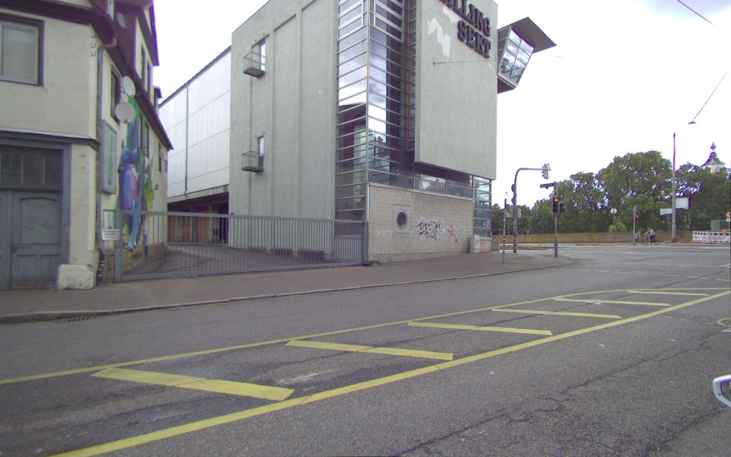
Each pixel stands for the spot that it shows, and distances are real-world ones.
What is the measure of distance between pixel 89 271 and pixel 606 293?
1258 cm

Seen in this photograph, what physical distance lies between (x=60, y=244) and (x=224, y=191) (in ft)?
81.7

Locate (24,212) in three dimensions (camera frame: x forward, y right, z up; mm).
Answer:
(9196, -8446, 445)

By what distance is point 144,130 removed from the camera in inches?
696

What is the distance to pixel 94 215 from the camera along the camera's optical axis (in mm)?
10042

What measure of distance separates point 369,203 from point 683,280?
11692mm

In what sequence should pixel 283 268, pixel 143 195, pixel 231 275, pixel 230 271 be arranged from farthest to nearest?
pixel 143 195 → pixel 283 268 → pixel 230 271 → pixel 231 275

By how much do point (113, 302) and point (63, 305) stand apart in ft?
2.88

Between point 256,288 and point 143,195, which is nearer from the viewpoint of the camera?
point 256,288

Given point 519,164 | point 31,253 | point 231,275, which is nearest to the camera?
point 31,253

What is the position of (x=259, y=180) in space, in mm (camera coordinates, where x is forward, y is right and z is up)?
(24554, -7151, 3213)

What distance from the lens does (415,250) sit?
20.3m

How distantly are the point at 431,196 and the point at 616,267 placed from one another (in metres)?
9.77

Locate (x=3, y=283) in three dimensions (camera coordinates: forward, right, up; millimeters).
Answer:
(8994, -8741, -1211)

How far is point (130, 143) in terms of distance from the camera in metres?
14.3

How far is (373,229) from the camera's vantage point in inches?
709

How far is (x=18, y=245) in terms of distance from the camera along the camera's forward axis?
912cm

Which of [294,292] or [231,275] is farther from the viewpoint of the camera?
[231,275]

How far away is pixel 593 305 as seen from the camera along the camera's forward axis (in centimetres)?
724

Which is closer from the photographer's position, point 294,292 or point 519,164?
point 294,292

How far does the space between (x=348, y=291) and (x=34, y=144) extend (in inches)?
330

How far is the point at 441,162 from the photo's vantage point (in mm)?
19994

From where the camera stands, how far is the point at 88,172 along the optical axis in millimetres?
9739
